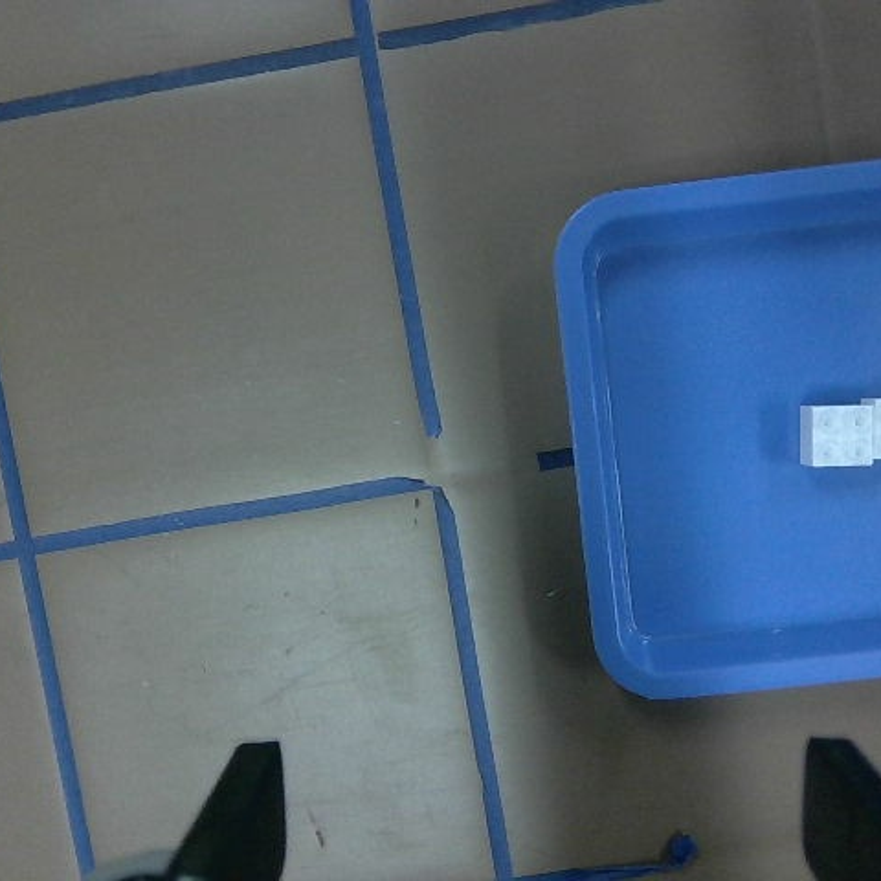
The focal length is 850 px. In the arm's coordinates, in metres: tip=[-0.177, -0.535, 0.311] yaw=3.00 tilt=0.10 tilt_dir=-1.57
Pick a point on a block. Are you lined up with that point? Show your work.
Block: at (834, 432)
Going straight down, the gripper lands at: (516, 535)
Offset right in the image ≈ 0.168 m
Offset up in the image ≈ 0.055 m
Image right, in the arm's axes = (cos(yaw), sin(yaw)) = (cos(3.00), sin(3.00)) = (-0.990, 0.141)
Image up, in the arm's axes = (-sin(yaw), cos(yaw)) = (-0.141, -0.990)
Move = offset right × image right + offset up × image up = 0.168 × (-0.990, 0.141) + 0.055 × (-0.141, -0.990) = (-0.174, -0.031) m
Target = tip + move = (-0.177, -0.535) + (-0.174, -0.031) = (-0.351, -0.566) m
Distance to move = √((-0.174)² + (-0.031)²) = 0.177 m
Lined up (within 0.02 m)? 0.177 ≥ 0.02, so no
